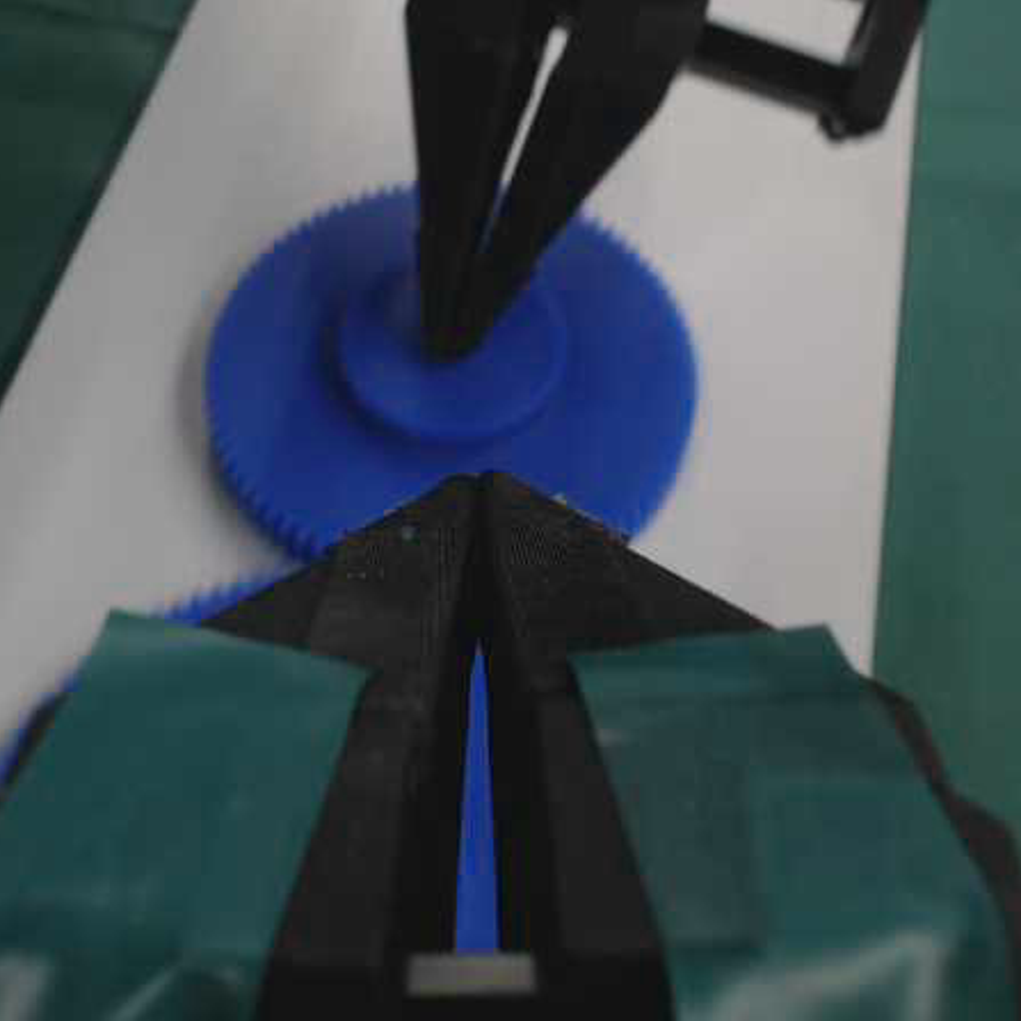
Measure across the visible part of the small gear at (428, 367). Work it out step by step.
Real size ≈ 12.2 cm
Endpoints: (207, 383), (692, 349)
Apparent size = √((692 − 207)² + (383 − 349)²) = 486 px
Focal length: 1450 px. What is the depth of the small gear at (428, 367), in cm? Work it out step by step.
Distance from the camera = focal length × real size ÷ apparent size = 1450 × 12.2 ÷ 486 = 36.4 cm
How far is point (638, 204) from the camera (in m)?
0.405
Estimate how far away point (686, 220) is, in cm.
40.2
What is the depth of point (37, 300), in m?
0.395
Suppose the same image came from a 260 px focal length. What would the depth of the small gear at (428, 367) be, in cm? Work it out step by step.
Distance from the camera = focal length × real size ÷ apparent size = 260 × 12.2 ÷ 486 = 6.5 cm
